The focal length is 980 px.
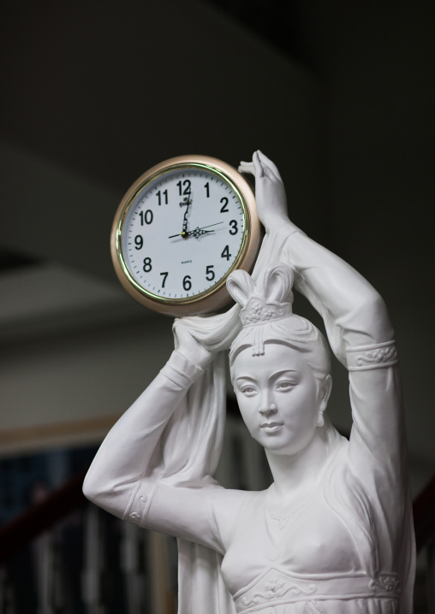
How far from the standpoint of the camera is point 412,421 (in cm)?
643

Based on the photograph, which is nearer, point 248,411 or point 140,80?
point 248,411

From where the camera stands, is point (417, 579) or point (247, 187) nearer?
point (247, 187)

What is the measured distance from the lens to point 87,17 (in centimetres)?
594

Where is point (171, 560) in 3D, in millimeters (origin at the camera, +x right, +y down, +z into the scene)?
(-257, 1424, 5520)

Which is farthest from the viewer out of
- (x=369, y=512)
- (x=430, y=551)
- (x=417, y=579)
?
(x=417, y=579)

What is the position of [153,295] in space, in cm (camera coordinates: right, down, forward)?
(-20, -4, 312)

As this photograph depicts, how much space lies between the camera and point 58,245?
6289 millimetres

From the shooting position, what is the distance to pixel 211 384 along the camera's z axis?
315cm

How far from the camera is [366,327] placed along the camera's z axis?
2.68 metres

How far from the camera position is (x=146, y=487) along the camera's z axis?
9.92 feet

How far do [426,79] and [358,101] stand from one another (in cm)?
53

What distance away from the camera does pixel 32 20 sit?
19.1 ft

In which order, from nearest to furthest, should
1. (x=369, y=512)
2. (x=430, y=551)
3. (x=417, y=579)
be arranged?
(x=369, y=512) < (x=430, y=551) < (x=417, y=579)

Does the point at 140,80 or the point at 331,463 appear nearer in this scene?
the point at 331,463

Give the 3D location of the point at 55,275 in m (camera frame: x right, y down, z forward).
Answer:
(-1.29, -0.25, 7.84)

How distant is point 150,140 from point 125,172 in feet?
1.12

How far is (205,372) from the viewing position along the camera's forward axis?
123 inches

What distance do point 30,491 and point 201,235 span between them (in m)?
4.80

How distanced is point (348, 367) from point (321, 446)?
275mm

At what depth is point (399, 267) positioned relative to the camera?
671 cm

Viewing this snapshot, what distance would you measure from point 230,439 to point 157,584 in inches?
39.1

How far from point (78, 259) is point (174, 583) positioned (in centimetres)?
213
